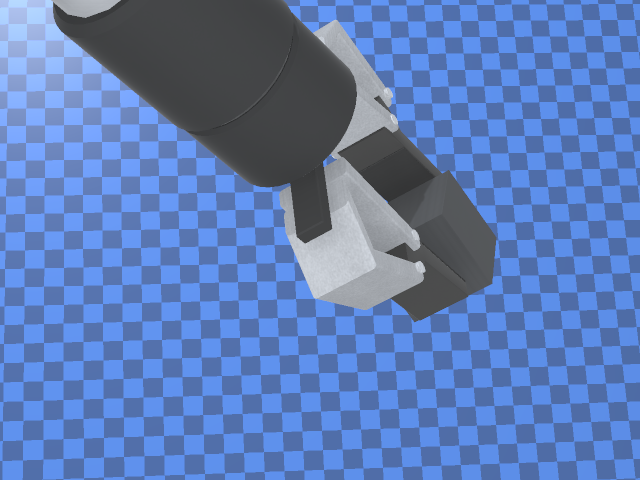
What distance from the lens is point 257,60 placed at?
51.2cm

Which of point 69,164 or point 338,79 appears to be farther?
point 69,164

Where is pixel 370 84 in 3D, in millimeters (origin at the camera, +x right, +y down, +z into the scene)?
(20, -62, 619)

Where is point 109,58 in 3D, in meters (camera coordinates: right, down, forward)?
(-0.067, -0.058, 0.500)

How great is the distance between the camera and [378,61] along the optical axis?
2.861 ft

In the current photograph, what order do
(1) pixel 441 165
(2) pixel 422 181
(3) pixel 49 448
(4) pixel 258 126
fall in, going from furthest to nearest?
(1) pixel 441 165 > (3) pixel 49 448 > (2) pixel 422 181 > (4) pixel 258 126

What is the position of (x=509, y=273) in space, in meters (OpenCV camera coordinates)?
(0.102, 0.018, 0.839)

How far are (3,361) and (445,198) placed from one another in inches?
11.57

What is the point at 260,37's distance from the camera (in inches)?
20.11

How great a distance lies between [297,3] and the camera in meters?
0.879

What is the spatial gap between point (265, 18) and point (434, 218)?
0.411ft

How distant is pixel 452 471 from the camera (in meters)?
0.802

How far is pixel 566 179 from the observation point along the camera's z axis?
33.82 inches

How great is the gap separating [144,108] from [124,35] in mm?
365

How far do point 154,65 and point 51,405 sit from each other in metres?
0.337

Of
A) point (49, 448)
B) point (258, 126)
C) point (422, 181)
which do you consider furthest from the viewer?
point (49, 448)

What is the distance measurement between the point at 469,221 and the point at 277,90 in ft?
0.433

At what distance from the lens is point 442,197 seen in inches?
24.07

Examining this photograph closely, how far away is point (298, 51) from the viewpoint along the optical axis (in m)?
0.526

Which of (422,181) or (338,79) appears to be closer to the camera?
(338,79)

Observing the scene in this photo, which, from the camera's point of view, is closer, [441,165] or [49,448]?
[49,448]

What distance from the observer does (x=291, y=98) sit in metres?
0.526

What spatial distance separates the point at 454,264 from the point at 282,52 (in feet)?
0.436
